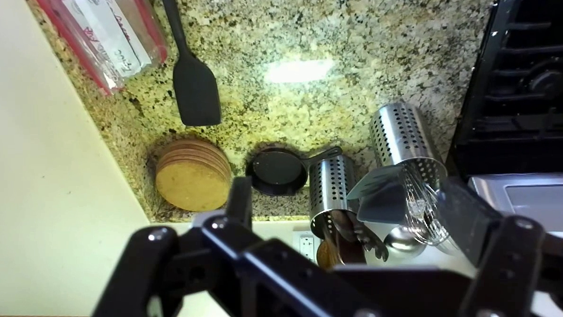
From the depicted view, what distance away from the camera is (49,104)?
59.4 centimetres

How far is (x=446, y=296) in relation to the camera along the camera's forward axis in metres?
0.086

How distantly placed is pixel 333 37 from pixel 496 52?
0.304 m

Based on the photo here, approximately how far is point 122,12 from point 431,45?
561 millimetres

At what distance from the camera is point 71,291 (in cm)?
62.6

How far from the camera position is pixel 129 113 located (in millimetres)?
799

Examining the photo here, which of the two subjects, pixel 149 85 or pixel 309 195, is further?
pixel 309 195

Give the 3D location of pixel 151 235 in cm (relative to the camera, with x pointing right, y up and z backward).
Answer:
(-3.9, -2.3, -10.5)

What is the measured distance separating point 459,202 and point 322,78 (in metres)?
0.610

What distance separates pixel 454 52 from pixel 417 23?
3.97 inches

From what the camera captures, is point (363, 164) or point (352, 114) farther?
point (363, 164)

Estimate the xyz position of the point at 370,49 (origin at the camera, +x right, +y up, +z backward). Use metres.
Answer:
(0.174, 0.212, -0.676)

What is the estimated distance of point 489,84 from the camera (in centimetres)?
69.6

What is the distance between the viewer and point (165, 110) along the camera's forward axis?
0.797 m

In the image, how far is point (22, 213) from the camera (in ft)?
1.738

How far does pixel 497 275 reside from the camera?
0.085m

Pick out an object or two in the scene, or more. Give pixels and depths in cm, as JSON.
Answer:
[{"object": "small black pan", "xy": [277, 171], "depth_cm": 88.2}, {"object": "black spatula", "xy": [197, 86], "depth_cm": 74.1}, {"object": "granite counter", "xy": [271, 19], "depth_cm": 64.8}]

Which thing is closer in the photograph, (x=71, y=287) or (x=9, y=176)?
(x=9, y=176)
